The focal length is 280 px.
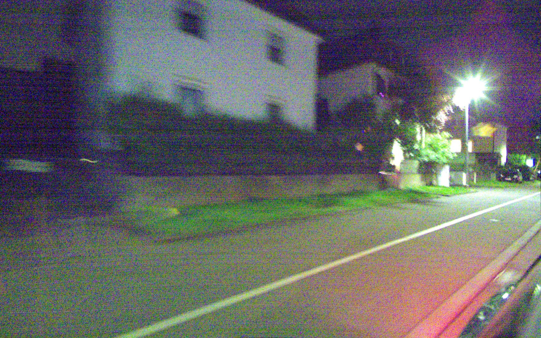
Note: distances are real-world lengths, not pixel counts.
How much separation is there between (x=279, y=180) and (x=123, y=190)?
16.7 feet

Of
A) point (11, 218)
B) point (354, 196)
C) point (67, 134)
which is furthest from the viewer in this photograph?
point (67, 134)

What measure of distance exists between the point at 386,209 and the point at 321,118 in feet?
32.6

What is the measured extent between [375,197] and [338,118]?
690cm

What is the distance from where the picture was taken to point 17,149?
1509 centimetres

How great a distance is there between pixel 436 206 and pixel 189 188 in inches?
338

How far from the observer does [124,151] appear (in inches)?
270

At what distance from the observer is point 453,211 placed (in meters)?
8.99

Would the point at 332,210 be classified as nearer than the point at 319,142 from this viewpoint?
Yes

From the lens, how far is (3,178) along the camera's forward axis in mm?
8626

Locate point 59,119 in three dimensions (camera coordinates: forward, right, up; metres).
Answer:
(19.55, -14.48, 3.09)

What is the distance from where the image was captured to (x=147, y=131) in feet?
22.5

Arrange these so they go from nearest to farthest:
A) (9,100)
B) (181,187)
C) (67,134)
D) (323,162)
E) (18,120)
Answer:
(181,187), (323,162), (18,120), (67,134), (9,100)

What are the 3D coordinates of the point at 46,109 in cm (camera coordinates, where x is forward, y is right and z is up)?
(1927, -1521, 374)

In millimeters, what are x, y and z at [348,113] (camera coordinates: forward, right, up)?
(15372, 4458, 2780)

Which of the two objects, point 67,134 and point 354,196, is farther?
point 67,134

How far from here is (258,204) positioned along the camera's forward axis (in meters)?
8.25

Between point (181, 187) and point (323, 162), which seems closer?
point (181, 187)

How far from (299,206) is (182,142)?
3.66 m

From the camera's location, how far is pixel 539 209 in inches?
388

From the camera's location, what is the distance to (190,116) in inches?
293

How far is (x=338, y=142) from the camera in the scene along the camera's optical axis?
11378 mm

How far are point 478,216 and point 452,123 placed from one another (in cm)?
2863
